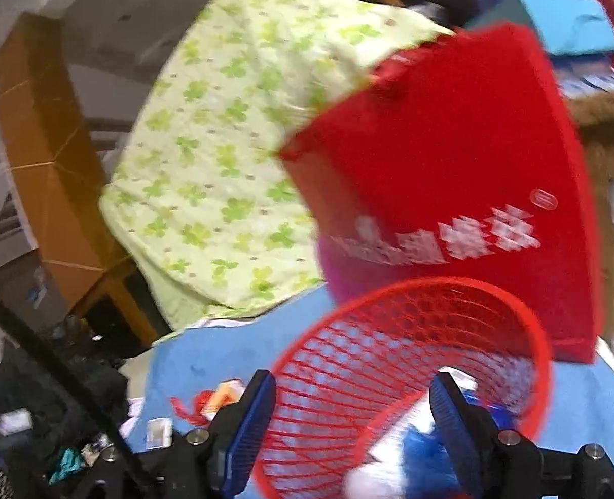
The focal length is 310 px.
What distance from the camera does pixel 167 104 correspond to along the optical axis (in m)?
1.140

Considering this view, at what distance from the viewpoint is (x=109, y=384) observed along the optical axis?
826 mm

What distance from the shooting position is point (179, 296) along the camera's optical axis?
1292mm

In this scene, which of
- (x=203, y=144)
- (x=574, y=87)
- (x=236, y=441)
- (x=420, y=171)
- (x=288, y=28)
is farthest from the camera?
(x=203, y=144)

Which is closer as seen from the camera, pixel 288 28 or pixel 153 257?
pixel 288 28

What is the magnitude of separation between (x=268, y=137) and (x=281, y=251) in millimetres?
429

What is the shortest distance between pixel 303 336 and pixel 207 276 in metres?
0.896

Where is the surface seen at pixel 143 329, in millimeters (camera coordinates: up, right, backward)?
(-315, -716, -1174)

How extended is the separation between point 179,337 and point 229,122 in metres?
0.799

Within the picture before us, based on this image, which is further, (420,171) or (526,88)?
(420,171)

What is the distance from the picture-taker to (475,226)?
0.204m

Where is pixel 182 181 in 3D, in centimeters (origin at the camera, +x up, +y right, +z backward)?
(28.7, -51.5, -118.8)

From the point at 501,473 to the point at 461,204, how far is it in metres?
0.187

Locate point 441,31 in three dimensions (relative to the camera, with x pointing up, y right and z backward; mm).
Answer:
(430, 232, -444)

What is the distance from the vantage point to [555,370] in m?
0.231

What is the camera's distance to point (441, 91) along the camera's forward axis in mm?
165

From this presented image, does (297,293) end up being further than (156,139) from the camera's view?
No

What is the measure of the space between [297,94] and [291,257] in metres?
0.533

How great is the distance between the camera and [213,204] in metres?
1.186

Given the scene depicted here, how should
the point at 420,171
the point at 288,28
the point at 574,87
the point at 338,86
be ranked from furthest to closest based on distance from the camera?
the point at 288,28 → the point at 338,86 → the point at 574,87 → the point at 420,171

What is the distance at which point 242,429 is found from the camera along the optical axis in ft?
0.250

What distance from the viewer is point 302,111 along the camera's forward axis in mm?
813

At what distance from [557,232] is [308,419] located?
0.915ft
